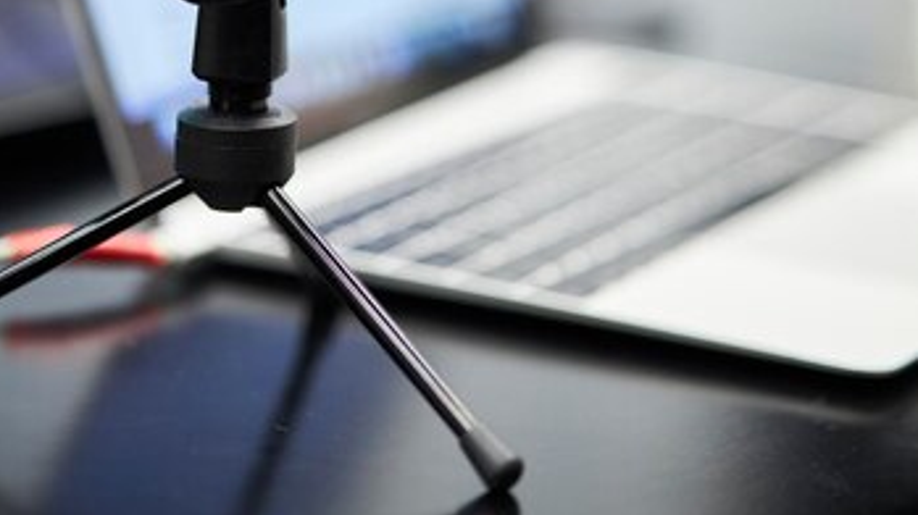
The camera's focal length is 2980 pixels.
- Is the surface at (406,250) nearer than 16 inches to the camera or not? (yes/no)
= no
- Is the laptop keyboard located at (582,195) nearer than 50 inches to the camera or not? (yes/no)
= yes
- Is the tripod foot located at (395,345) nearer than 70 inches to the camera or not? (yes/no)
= yes
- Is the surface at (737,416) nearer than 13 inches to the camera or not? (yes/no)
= no
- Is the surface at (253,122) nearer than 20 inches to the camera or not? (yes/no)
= no
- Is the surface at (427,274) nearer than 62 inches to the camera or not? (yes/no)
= yes
